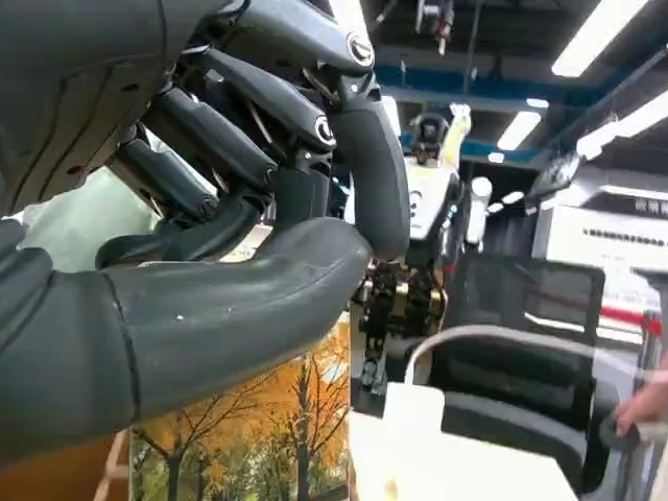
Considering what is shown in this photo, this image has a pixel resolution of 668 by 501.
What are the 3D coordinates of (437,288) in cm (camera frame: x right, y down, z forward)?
(51.0, 18.7, 222.6)

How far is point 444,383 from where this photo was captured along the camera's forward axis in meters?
1.627

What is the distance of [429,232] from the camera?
2227 mm

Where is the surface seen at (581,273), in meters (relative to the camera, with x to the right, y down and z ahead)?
(0.828, 0.078, 1.504)

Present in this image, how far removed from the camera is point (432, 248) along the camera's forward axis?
233.2cm

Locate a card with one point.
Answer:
[248,438]

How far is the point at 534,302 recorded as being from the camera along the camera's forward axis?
1551 mm

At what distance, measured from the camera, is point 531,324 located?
1.539 meters

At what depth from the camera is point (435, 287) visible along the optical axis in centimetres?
221.9

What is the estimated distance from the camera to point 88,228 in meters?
0.864

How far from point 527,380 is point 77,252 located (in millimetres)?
1369

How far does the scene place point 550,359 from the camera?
1.475 m
